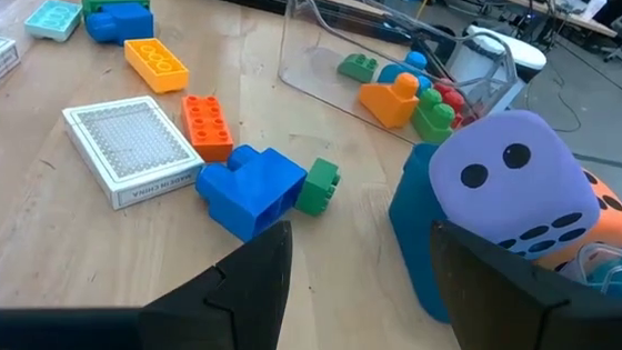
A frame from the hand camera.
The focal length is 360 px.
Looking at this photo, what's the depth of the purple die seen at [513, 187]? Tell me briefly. 20.7 centimeters.
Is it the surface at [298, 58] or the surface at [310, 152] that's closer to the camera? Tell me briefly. Pretty sure it's the surface at [310, 152].
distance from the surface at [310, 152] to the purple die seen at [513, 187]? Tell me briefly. I get 18.5 centimeters.
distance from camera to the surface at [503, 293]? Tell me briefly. Depth: 6.6 centimeters.
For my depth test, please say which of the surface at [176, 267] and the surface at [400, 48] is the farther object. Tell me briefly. I'd go with the surface at [400, 48].
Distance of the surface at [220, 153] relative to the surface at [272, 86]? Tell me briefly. Best guess: 14.9 centimeters.
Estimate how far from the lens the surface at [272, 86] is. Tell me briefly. Depth: 41.3 centimeters.
